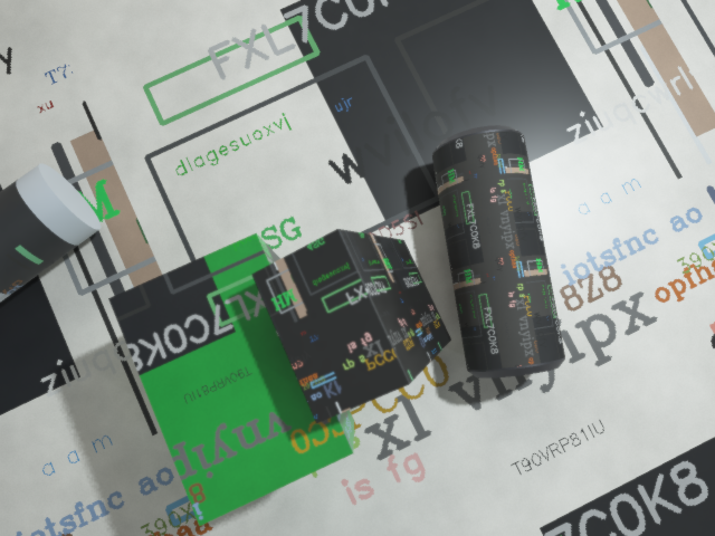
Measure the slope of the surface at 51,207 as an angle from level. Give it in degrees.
24
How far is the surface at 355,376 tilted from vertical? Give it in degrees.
71
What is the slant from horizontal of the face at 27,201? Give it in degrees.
1
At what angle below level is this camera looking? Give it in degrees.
83
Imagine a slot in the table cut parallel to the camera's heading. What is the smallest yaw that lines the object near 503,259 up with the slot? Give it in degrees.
9
